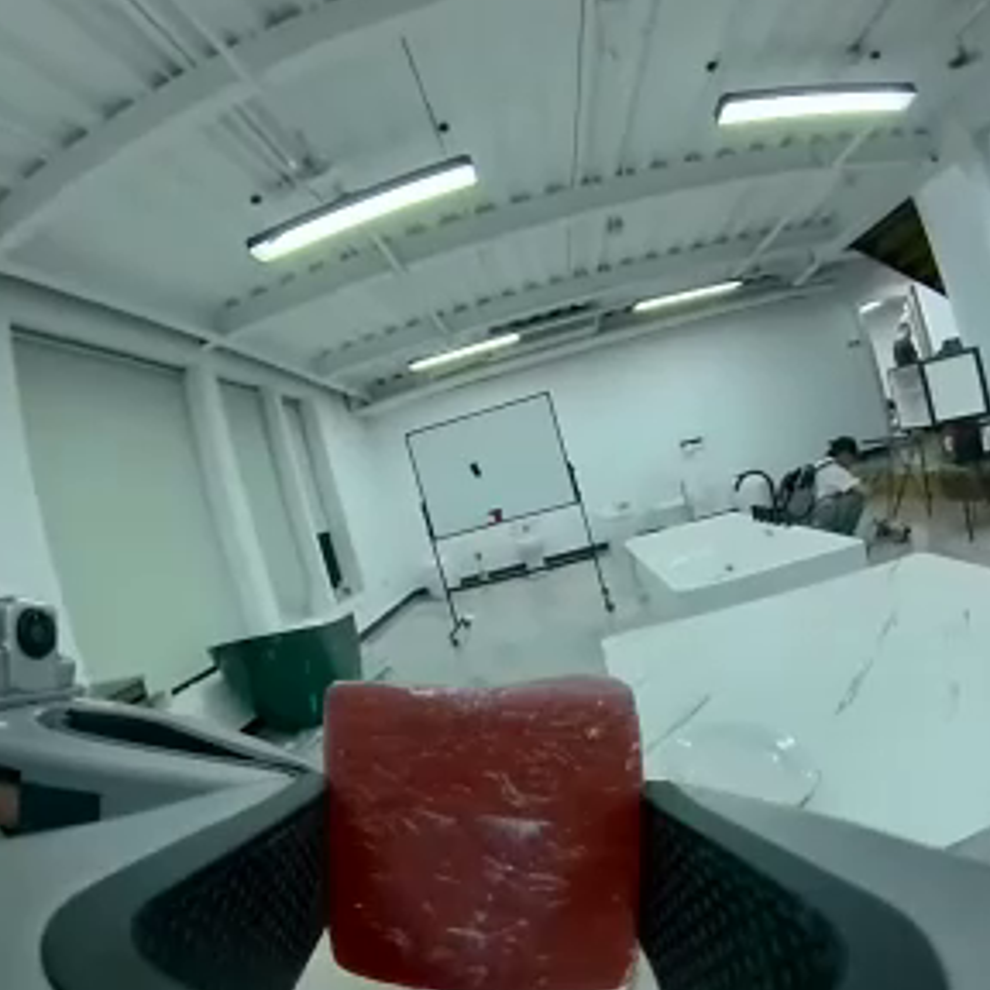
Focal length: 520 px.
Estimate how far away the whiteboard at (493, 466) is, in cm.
420.7
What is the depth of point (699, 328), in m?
4.80
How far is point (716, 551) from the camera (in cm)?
229.7
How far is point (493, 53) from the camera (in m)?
1.76
